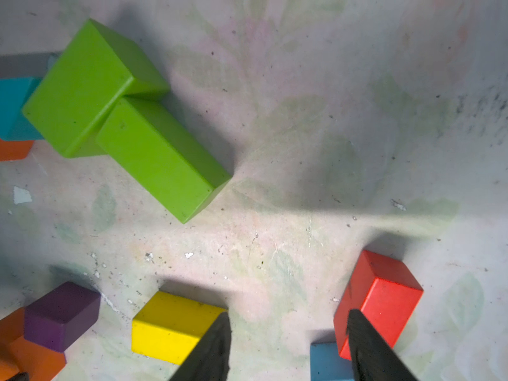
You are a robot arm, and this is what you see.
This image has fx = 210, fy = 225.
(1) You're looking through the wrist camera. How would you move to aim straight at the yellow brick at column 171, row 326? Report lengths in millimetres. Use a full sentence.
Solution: In the wrist camera view, aligning the jaws with the yellow brick at column 171, row 326 takes a move of 77 mm left and 53 mm down.
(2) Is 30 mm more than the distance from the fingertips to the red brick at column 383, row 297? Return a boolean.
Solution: False
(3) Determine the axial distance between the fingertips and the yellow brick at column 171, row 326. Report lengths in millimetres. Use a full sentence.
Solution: Projected onto the approach axis, the distance from the fingertips to the yellow brick at column 171, row 326 comes to 30 mm.
